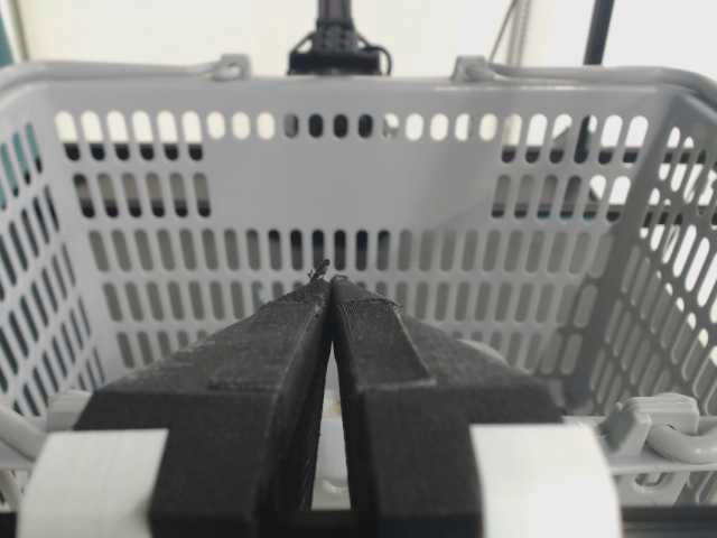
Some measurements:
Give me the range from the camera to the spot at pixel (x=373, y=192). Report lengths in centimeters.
49.0cm

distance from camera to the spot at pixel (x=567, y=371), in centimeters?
57.1cm

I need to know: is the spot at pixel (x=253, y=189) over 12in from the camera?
yes

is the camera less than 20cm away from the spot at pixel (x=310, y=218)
no

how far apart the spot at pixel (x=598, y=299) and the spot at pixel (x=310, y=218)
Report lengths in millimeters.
226mm

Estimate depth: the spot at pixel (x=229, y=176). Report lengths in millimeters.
481mm

